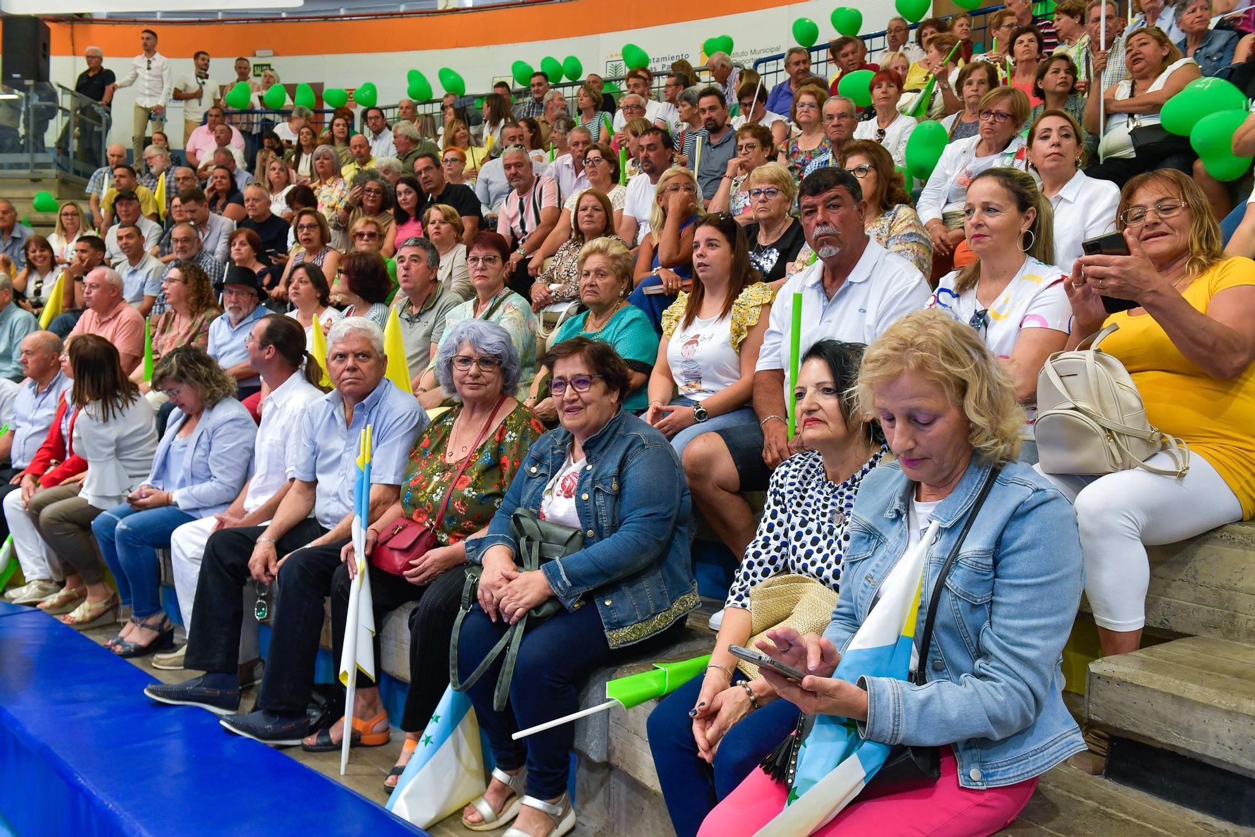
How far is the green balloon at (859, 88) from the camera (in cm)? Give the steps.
Edges: (859, 69), (859, 106)
Real span ≈ 23.9 cm
Span in the image = 106 − 69 = 37 px
Focal length ≈ 1050 px
Distance from the camera = focal length × real span ÷ span in the image = 1050 × 23.9 ÷ 37 = 678.2 cm
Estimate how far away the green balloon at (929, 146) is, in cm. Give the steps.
Edges: (940, 122), (911, 175)
Real span ≈ 29.3 cm
Span in the image = √((940 − 911)² + (175 − 122)²) = 60 px
Distance from the camera = focal length × real span ÷ span in the image = 1050 × 29.3 ÷ 60 = 512.8 cm
